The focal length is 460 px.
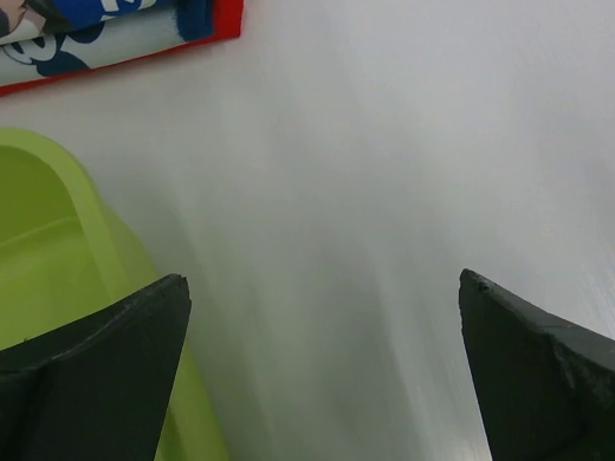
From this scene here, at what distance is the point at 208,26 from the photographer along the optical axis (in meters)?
0.252

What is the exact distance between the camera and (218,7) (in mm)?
260

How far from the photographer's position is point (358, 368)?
0.685 feet

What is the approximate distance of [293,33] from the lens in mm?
263

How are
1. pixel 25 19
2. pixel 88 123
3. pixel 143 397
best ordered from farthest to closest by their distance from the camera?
pixel 88 123
pixel 25 19
pixel 143 397

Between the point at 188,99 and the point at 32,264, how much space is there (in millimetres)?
128

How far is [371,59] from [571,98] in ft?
0.332

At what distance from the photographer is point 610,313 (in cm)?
18.9

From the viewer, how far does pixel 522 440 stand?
0.325 feet

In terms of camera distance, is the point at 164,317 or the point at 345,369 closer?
the point at 164,317

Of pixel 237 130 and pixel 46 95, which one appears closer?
pixel 237 130

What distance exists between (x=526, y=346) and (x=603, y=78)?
18.0 centimetres

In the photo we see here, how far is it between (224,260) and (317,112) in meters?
0.092

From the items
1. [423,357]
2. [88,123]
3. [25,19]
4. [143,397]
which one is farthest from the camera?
[88,123]

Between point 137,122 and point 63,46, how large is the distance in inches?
2.16

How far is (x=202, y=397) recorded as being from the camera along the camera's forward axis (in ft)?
0.684

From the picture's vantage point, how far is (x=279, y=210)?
237 mm

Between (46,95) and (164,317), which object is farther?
(46,95)

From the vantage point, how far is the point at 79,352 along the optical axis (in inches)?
3.36

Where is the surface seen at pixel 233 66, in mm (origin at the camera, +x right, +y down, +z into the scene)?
(-43, -95, 267)

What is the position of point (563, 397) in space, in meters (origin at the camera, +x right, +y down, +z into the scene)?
(0.046, 0.030, 0.081)

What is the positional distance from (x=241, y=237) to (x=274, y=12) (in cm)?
13.6

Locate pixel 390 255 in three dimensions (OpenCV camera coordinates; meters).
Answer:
(0.040, 0.012, 0.218)
